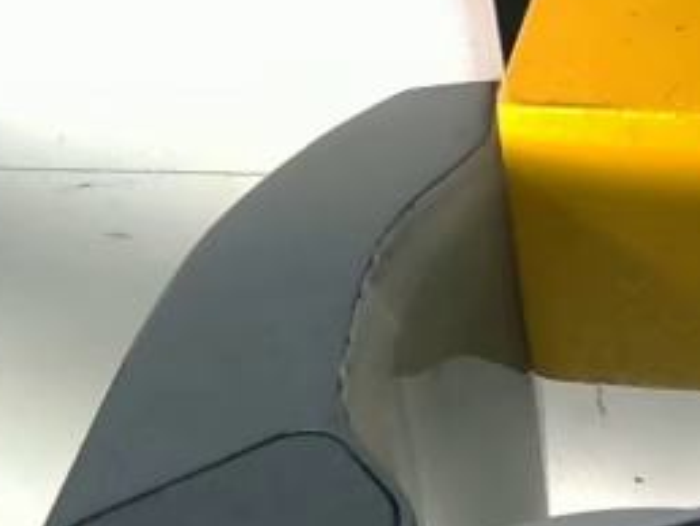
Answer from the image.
Find the depth of the surface at x=145, y=207. I need it in meters. A rough figure will do.
Answer:
0.25
Can you measure the surface at x=142, y=261 to the surface at x=687, y=180 in meters? A rough figure will do.
Answer:
0.19
Which has the larger distance to the camera, the surface at x=609, y=264 or the surface at x=359, y=502?
Answer:
surface at x=609, y=264
